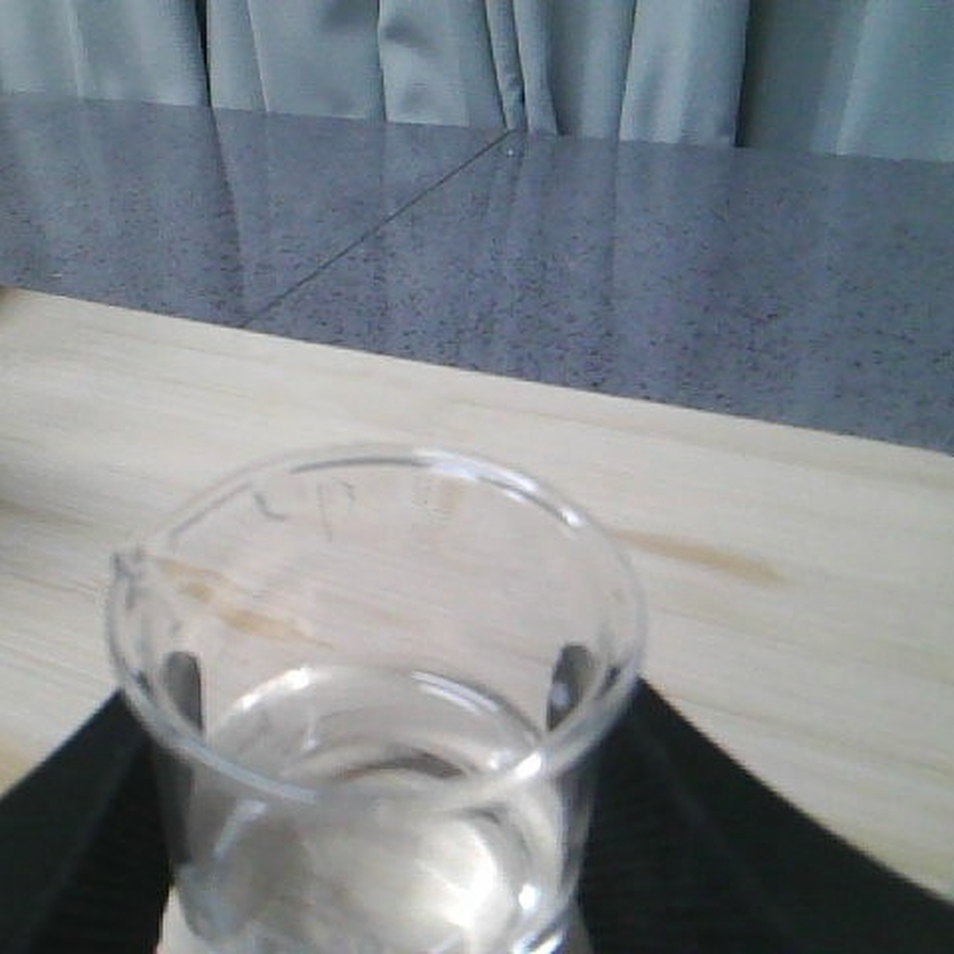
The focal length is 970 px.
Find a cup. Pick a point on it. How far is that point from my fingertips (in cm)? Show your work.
Where the fingertips would meet: pixel (392, 720), depth ≈ 11.7 cm
Cup: pixel (376, 646), depth ≈ 11.8 cm
Forward = object depth - fingertip depth = 11.8 - 11.7 = 0.1 cm
Right of the fingertips ≈ -0.2 cm
Down from the fingertips ≈ -0.9 cm
Total distance = √(forward² + right² + down²) = √(0.1² + (-0.2)² + (-0.9)²) = 0.9 cm
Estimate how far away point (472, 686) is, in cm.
11.8
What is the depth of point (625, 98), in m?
0.523
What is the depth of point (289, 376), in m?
0.260
